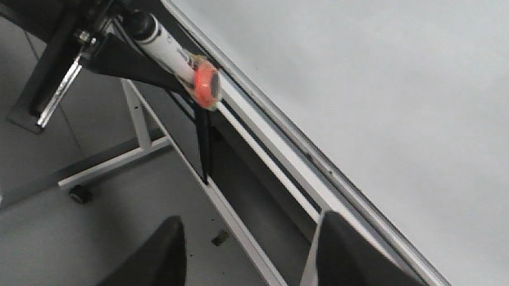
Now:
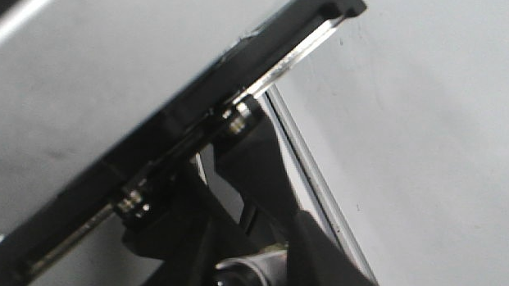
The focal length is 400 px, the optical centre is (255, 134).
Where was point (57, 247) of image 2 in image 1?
moved
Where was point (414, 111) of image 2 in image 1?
out of view
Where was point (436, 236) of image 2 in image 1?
[295, 59]
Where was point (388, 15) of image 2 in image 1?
out of view
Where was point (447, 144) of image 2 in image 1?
out of view
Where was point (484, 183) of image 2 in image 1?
[302, 0]
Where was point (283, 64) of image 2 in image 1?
moved
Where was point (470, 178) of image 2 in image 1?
[294, 2]
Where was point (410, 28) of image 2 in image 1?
out of view
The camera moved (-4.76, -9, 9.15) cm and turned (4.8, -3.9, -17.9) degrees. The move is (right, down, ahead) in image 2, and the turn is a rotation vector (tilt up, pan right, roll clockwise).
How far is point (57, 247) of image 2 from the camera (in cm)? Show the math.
Same point in image 1: it moved, so can't triangulate
Depth by eye ≈ 13.9 cm
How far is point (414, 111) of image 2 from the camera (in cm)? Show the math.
Same point in image 1: out of view, so can't triangulate
Depth by eye ≈ 28.5 cm
